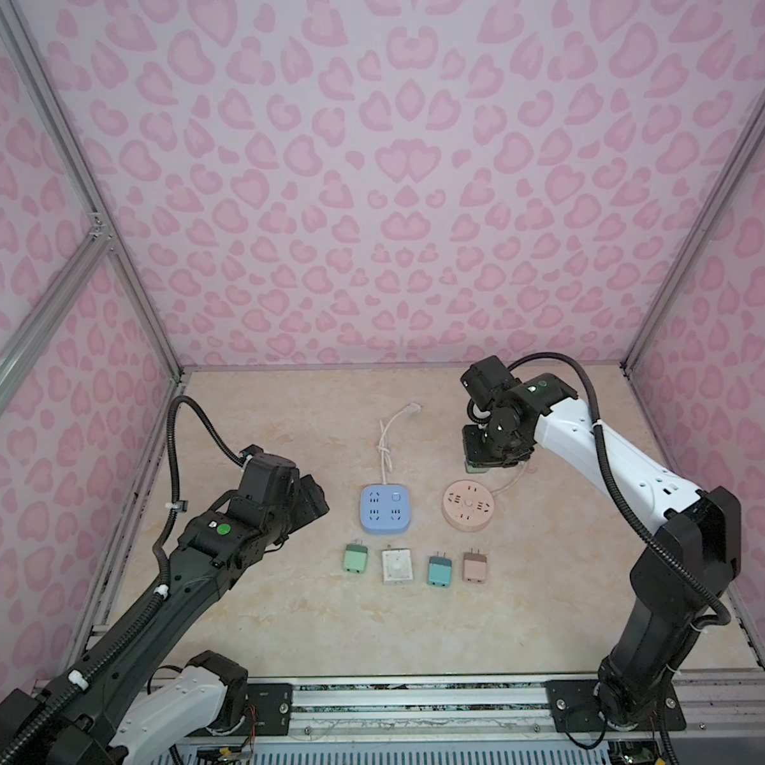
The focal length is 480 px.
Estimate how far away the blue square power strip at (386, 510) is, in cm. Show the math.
Endpoints: (361, 510), (411, 510)
Real size ≈ 10.0 cm
Apparent size = 411 − 361 = 50 px
Depth = focal length × real size / apparent size = 480 × 10.0 / 50 = 96.0 cm
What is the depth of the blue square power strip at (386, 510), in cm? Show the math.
Endpoints: (386, 484), (386, 535)
Real size ≈ 9.8 cm
Apparent size = 535 − 484 = 51 px
Depth = focal length × real size / apparent size = 480 × 9.8 / 51 = 92.2 cm
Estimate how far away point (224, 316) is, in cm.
114.6
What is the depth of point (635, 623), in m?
0.58
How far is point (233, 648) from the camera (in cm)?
81.7
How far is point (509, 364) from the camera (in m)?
0.79
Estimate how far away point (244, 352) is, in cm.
123.2
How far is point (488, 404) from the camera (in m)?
0.66
